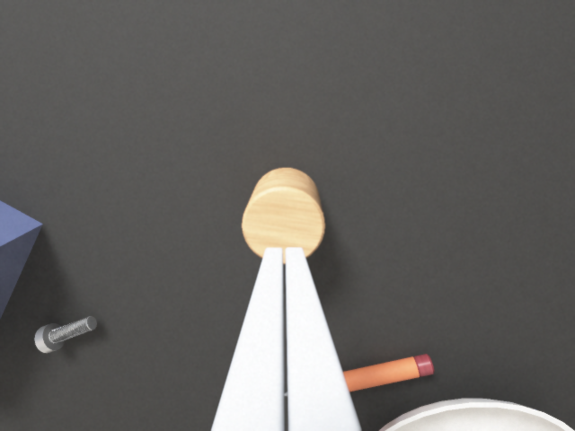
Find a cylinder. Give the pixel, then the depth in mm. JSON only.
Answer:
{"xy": [284, 214], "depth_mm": 146}

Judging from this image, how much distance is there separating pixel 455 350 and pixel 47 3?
0.882 ft

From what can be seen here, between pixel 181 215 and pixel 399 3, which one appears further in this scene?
pixel 181 215

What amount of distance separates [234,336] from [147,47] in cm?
15.7

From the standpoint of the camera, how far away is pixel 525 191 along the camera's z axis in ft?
0.59

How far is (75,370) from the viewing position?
0.22 meters

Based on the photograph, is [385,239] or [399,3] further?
[385,239]

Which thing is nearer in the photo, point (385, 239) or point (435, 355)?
point (385, 239)

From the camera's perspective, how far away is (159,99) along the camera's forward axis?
0.562 ft

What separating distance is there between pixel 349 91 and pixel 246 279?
0.361 ft

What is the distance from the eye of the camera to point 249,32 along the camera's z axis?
0.16 m

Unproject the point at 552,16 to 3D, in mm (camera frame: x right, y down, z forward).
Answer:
(113, -85, 156)

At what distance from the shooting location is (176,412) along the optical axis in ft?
0.76

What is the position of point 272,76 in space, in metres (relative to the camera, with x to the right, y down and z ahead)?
(-0.007, -0.063, 0.167)

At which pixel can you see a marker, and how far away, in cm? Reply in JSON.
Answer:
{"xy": [388, 373], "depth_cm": 20.7}

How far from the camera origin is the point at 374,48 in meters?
0.16

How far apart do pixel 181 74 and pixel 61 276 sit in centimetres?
12.9

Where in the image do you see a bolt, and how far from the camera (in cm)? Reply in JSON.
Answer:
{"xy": [57, 333], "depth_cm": 20.3}

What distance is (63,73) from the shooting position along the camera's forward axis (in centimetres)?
16.9

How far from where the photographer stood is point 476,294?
0.656 ft
